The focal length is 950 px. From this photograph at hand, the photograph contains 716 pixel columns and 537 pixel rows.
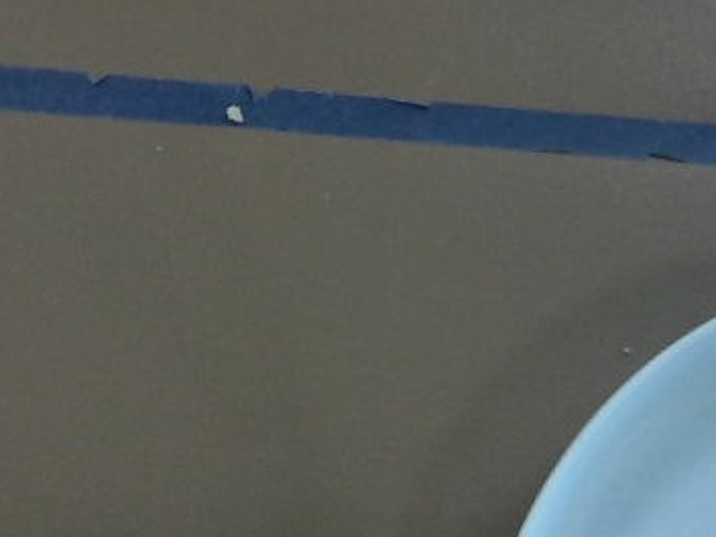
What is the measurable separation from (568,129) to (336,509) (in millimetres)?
96

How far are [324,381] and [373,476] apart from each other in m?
0.02

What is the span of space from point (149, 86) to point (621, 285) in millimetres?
108

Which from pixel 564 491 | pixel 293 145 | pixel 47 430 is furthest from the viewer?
pixel 293 145

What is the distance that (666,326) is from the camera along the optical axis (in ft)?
0.64

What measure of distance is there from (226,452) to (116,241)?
4.8 cm

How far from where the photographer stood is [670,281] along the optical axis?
198 millimetres

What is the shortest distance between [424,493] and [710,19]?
0.420 ft

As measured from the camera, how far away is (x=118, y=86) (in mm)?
203

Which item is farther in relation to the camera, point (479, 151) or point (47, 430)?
point (479, 151)

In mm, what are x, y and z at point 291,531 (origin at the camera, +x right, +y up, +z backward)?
(-12, -50, -178)

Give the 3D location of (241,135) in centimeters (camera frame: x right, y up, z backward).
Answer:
(-2.4, 2.8, -20.1)

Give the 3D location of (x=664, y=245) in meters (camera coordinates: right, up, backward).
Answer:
(0.066, 0.005, -0.201)

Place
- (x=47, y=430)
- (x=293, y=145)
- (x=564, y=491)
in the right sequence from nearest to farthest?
(x=564, y=491) < (x=47, y=430) < (x=293, y=145)

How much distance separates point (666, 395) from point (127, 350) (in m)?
0.10

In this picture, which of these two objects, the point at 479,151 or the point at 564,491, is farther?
the point at 479,151

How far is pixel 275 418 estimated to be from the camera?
0.604 ft

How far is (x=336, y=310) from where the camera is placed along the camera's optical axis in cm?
19.1

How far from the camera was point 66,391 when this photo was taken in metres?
0.18

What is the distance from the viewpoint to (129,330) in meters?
0.19

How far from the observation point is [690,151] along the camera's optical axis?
0.681 feet

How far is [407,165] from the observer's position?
0.662ft

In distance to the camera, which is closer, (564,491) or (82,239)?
(564,491)
